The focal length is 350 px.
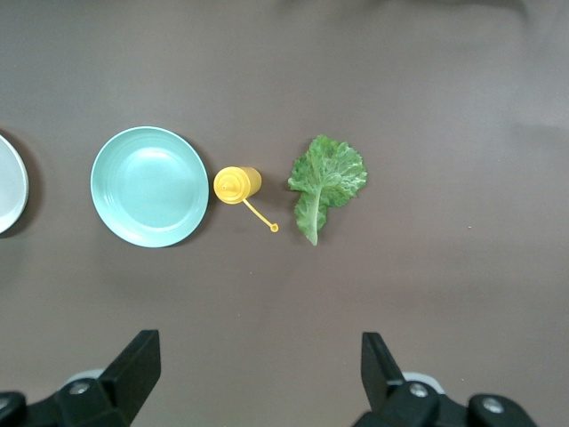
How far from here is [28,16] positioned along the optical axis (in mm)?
555

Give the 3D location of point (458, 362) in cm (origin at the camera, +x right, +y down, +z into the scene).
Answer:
(30.8, 26.5, 61.2)

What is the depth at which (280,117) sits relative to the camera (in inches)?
22.14

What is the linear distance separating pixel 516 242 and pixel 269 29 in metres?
0.54

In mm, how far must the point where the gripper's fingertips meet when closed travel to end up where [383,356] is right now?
61

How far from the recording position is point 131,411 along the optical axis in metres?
0.12

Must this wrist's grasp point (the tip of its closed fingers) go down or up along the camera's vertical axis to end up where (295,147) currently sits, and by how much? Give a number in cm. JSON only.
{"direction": "up", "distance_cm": 17.2}

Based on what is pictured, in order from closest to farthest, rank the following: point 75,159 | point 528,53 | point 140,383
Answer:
point 140,383
point 528,53
point 75,159

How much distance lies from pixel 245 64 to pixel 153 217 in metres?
0.30

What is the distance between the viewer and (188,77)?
1.833ft

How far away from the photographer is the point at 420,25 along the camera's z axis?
0.53m

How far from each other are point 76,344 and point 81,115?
0.42 meters

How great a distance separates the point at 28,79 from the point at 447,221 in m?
0.74

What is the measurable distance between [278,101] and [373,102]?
0.15m

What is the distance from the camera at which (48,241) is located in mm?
612

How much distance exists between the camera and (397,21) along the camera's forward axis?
532 millimetres

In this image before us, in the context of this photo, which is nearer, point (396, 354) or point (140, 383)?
point (140, 383)

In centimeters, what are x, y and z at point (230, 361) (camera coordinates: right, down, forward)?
(-10.3, 27.0, 63.1)

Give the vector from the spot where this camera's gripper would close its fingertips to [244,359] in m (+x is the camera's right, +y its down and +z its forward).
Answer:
(-0.067, 0.206, 0.466)

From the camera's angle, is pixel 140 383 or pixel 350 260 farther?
pixel 350 260

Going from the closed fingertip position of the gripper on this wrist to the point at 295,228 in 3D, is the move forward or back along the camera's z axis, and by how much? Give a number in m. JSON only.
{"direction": "forward", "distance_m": 0.426}

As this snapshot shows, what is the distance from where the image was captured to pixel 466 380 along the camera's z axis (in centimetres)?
61.6

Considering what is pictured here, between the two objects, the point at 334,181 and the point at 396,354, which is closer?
the point at 334,181

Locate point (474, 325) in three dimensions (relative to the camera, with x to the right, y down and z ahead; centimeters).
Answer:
(33.0, 19.4, 60.0)

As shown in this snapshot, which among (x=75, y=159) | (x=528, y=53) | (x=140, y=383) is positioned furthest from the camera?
(x=75, y=159)

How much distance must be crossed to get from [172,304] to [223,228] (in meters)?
0.17

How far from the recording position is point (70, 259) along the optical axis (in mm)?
615
